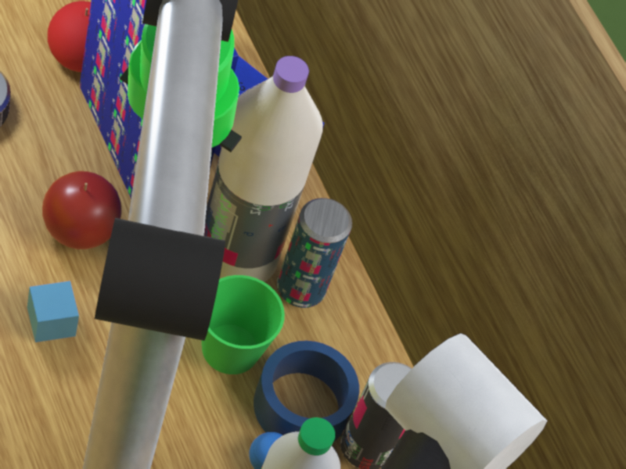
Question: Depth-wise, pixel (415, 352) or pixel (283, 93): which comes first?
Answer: pixel (283, 93)

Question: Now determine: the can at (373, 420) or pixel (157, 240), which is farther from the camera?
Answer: the can at (373, 420)

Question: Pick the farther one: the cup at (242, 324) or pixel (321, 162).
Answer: pixel (321, 162)

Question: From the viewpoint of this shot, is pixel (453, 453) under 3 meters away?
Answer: yes

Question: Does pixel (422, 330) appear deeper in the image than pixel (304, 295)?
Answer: yes

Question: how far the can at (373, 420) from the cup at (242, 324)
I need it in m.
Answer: 0.21 meters

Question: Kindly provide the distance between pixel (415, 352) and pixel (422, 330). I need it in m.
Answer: 0.05 meters

